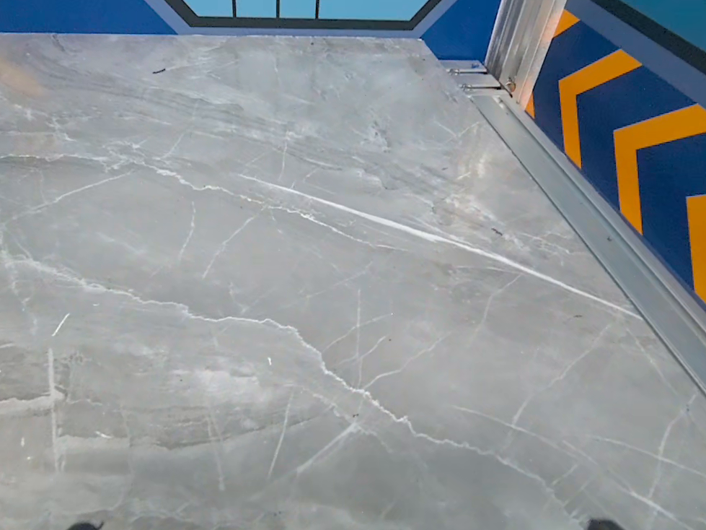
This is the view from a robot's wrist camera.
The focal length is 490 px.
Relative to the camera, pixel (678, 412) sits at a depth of 21.6 cm.
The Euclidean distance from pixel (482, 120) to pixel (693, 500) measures 26.8 cm.
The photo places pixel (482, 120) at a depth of 37.8 cm.
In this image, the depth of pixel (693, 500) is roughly 18.9 cm.
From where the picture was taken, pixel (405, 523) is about 16.9 cm away.
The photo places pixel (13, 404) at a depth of 17.9 cm.
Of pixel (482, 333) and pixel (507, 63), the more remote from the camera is pixel (507, 63).
